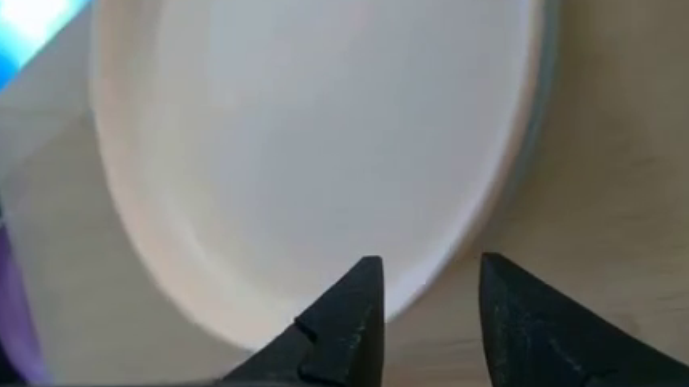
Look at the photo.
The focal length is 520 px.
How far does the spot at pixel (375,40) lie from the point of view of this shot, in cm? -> 17.3
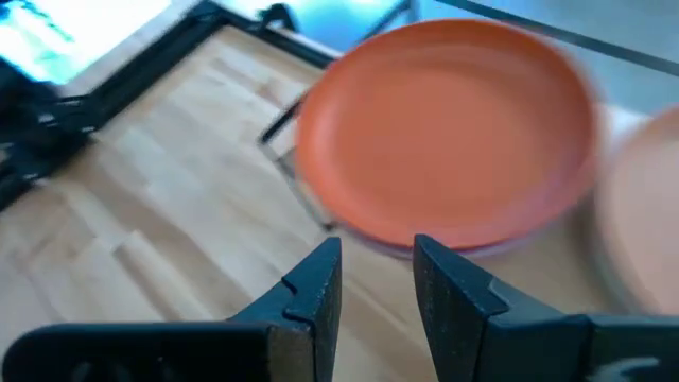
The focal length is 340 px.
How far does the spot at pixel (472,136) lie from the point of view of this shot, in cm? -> 23.2
